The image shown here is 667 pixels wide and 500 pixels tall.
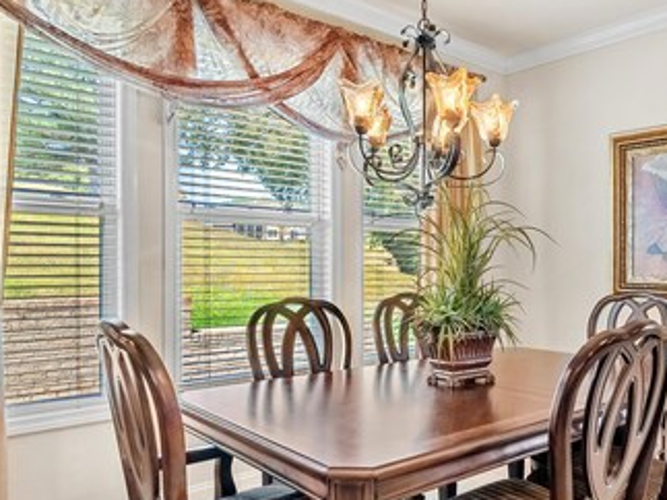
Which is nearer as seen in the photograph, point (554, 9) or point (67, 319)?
point (67, 319)

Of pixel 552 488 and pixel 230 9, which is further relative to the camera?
pixel 230 9

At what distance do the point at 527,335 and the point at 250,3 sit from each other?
2772 mm

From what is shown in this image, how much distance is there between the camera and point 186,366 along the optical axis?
3.22 meters

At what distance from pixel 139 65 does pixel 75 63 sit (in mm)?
261

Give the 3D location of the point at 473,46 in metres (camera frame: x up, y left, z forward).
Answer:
(1.39, -0.97, 4.29)

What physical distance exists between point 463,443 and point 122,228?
2.02 m

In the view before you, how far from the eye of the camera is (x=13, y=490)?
108 inches

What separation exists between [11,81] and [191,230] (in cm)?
95

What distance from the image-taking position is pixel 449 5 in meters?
3.68

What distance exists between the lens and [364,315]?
12.5ft

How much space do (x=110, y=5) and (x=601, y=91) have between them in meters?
2.84

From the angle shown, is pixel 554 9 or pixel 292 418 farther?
pixel 554 9

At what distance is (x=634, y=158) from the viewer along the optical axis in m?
3.67

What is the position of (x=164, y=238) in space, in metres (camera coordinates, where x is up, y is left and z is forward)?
(0.05, 0.76, 3.10)

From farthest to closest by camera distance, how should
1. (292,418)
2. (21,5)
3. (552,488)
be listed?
(21,5), (292,418), (552,488)

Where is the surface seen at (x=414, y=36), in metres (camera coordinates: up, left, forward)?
(0.78, -0.30, 2.33)

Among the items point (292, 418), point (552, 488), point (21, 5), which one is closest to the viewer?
point (552, 488)

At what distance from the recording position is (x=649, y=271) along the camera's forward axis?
3587 millimetres

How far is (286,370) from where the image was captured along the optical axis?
2.60 metres

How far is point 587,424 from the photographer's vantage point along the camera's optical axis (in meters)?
1.34

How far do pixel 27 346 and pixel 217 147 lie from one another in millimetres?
1229

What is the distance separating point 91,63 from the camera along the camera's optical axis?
2.81m
